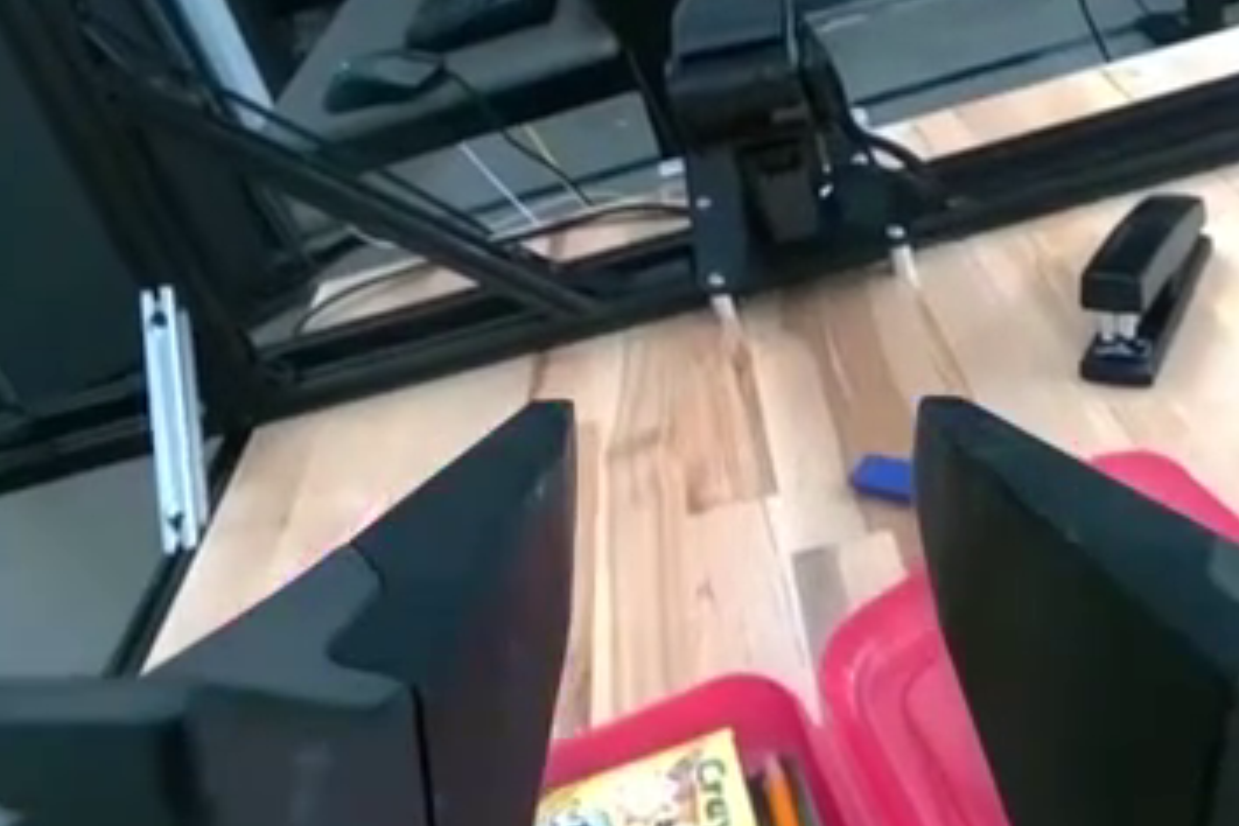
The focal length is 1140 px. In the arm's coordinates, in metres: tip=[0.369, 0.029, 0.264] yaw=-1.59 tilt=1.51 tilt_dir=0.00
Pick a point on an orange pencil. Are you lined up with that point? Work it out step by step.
Orange pencil: at (775, 775)
Going straight down, the gripper lands: below the picture
Offset right in the picture ≈ -0.039 m
Offset up in the picture ≈ 0.170 m
Picture right, in the arm's axes = (cos(yaw), sin(yaw)) = (cos(-1.59), sin(-1.59)) = (-0.019, -1.000)
Picture up, in the arm's axes = (-sin(yaw), cos(yaw)) = (1.000, -0.019)
Move = offset right × picture right + offset up × picture up = -0.039 × (-0.019, -1.000) + 0.170 × (1.000, -0.019) = (0.171, 0.036) m
New position = tip + move = (0.369, 0.029) + (0.171, 0.036) = (0.540, 0.065) m
Distance to move = √(0.171² + 0.036²) = 0.175 m
Lined up (within 0.02 m)? 0.175 ≥ 0.02, so no
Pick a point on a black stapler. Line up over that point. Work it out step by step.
Black stapler: at (1139, 278)
Going straight down, the gripper lands: below the picture
Offset right in the picture ≈ 0.153 m
Offset up in the picture ≈ 0.358 m
Picture right, in the arm's axes = (cos(yaw), sin(yaw)) = (cos(-1.59), sin(-1.59)) = (-0.019, -1.000)
Picture up, in the arm's axes = (-sin(yaw), cos(yaw)) = (1.000, -0.019)
Move = offset right × picture right + offset up × picture up = 0.153 × (-0.019, -1.000) + 0.358 × (1.000, -0.019) = (0.355, -0.160) m
New position = tip + move = (0.369, 0.029) + (0.355, -0.160) = (0.724, -0.131) m
Distance to move = √(0.355² + (-0.160)²) = 0.389 m
Lined up to begin with (within 0.02 m)? 0.389 ≥ 0.02, so no
